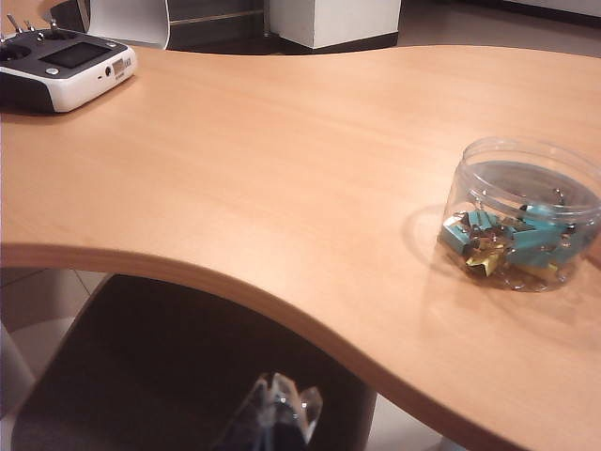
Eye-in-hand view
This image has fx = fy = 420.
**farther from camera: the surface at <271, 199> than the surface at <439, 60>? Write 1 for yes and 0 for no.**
0

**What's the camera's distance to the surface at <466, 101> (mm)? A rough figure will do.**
559

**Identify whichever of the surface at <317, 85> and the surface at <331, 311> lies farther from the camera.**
surface at <317, 85>

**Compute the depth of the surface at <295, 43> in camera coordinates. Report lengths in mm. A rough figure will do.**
3363

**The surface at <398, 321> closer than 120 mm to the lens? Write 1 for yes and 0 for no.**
0

